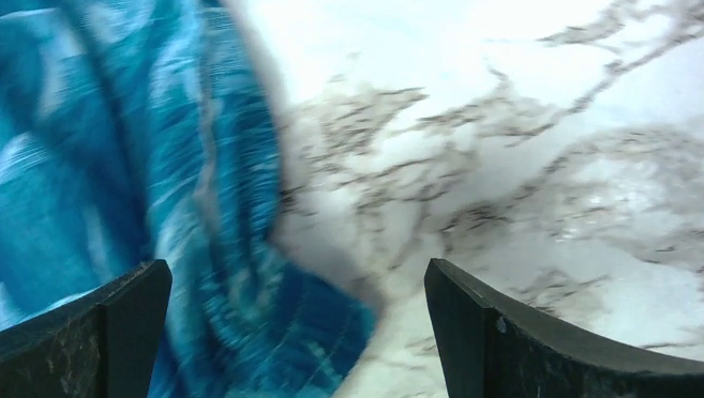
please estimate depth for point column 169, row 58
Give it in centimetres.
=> 16.9cm.
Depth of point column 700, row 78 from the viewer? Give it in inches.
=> 5.7in.
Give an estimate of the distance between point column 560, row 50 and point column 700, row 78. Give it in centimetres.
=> 3.9cm.
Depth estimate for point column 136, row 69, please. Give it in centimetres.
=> 17.4cm.
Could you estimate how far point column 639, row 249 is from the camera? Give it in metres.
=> 0.159m.
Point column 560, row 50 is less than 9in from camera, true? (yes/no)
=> Yes.
